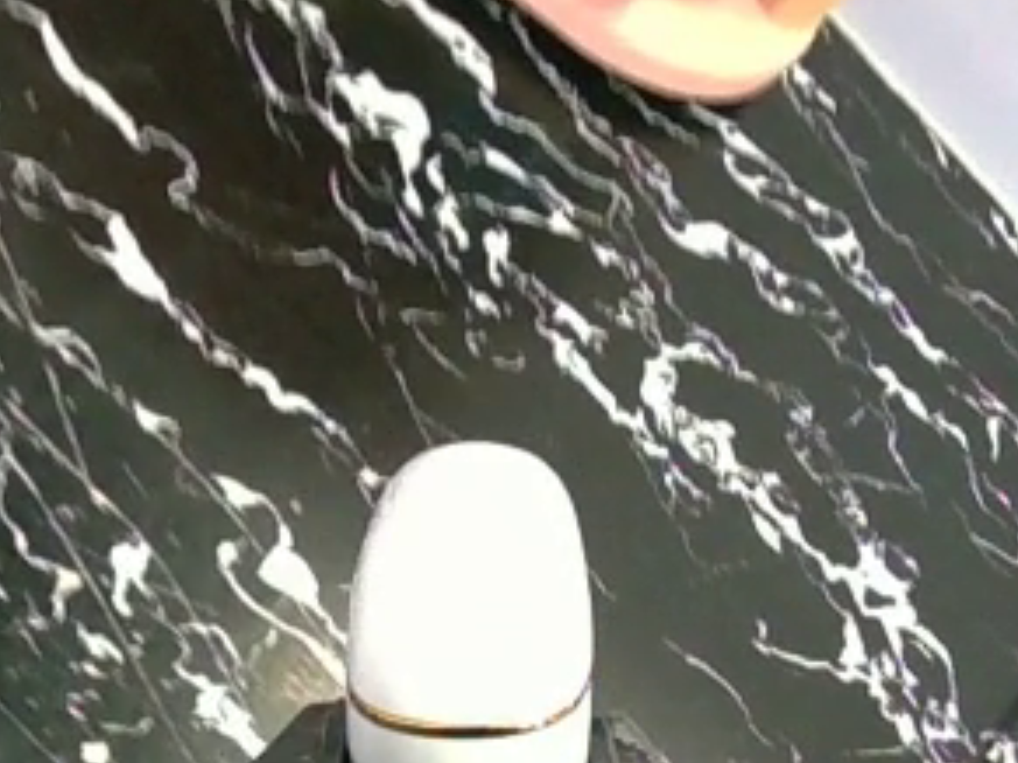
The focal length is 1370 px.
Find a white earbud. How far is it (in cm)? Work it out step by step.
Pixel: (470, 600)
Edges: (348, 698), (589, 698)
Size in pixels = 589 - 348 = 241 px
Real size ≈ 2.2 cm
Distance from the camera = focal length × real size / size in pixels = 1370 × 2.2 / 241 = 12.5 cm
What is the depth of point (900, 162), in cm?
63.8
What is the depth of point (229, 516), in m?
0.408
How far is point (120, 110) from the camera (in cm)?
44.1
